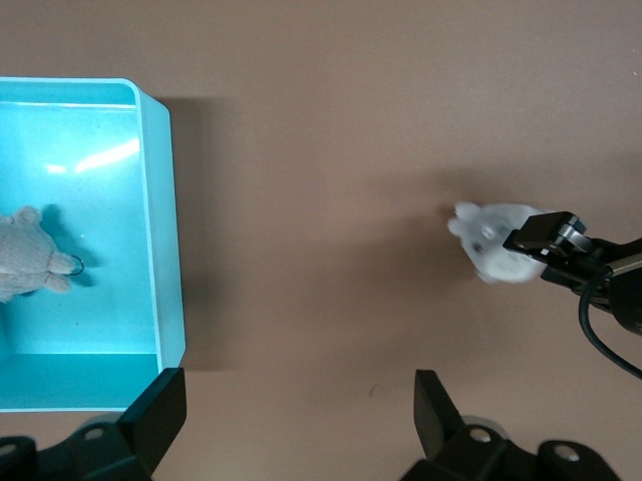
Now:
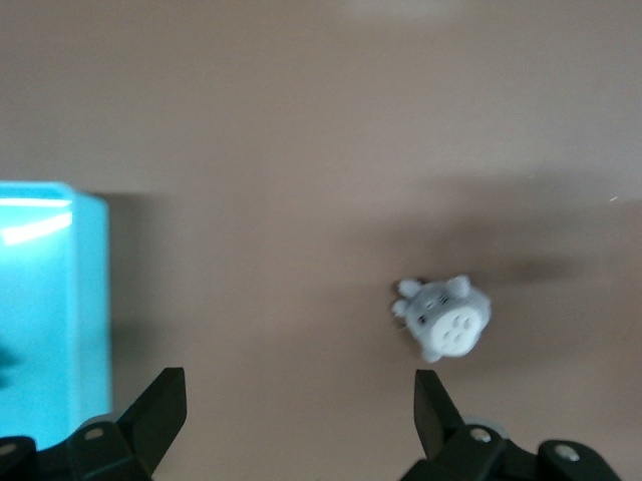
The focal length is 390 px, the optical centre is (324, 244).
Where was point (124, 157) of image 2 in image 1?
[183, 60]
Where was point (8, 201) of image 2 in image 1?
[77, 108]
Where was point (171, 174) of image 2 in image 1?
[229, 78]
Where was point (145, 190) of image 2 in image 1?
[205, 95]
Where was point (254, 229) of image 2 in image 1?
[315, 137]
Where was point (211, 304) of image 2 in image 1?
[272, 213]
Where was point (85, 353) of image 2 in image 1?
[158, 253]
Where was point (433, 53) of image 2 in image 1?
out of view
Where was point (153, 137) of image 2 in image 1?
[211, 37]
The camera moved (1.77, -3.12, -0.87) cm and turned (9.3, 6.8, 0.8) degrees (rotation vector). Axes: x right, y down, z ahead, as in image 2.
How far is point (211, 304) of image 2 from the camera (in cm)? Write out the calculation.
Match in image 1: (272, 213)
Lens distortion: small
With the camera's turn undone = (272, 213) rotated by (-9.3, -6.8, -0.8) degrees = (224, 278)
Parallax in y = 278 − 304 = -26 px
Pixels from centre = 278 − 244 = 34 px
Depth = (focal length × move down − pixels from centre × move ahead) ÷ parallax = (390 × (-3.12) − 34 × (-0.87)) ÷ (-26) = (-1216.8 − (-29.58)) ÷ (-26) = -1187.22 ÷ (-26) = 45.7 cm
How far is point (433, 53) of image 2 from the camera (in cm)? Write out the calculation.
Match in image 1: out of view, so can't triangulate
Estimated depth ≈ 47.8 cm
